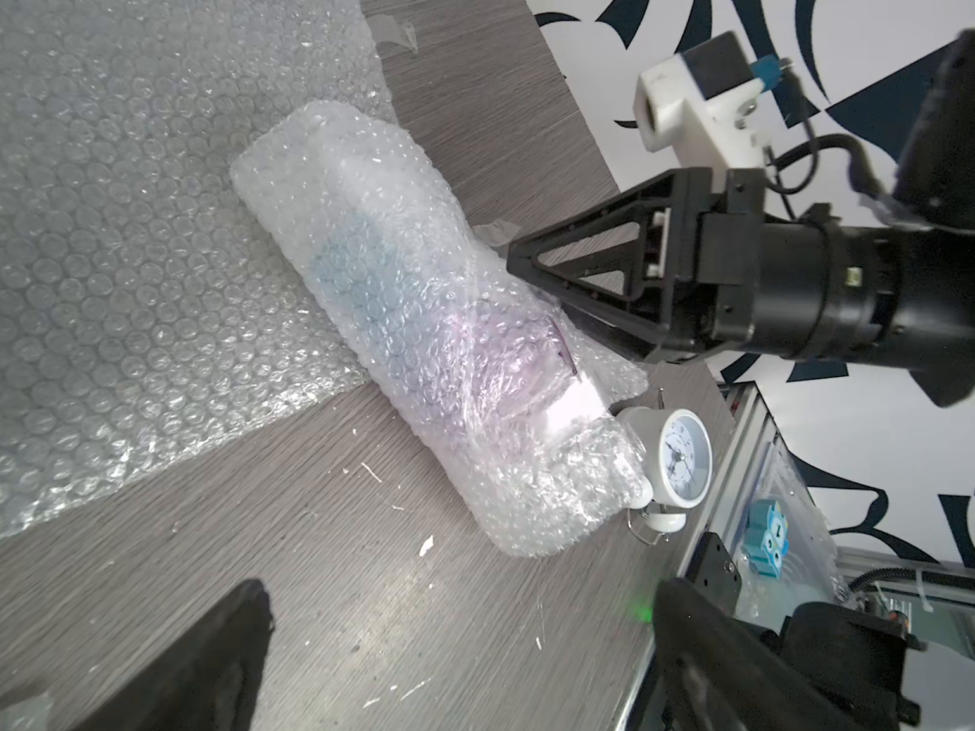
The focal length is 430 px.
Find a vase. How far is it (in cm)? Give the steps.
Pixel: (499, 342)
Edge pixels: (308, 104), (611, 516)
Apparent size = √((611 - 308)² + (516 - 104)²) = 511 px
True size ≈ 23.3 cm
Distance = focal length × true size / apparent size = 430 × 23.3 / 511 = 19.6 cm
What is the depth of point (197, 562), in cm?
19.5
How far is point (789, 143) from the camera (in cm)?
40.3
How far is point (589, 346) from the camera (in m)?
0.23
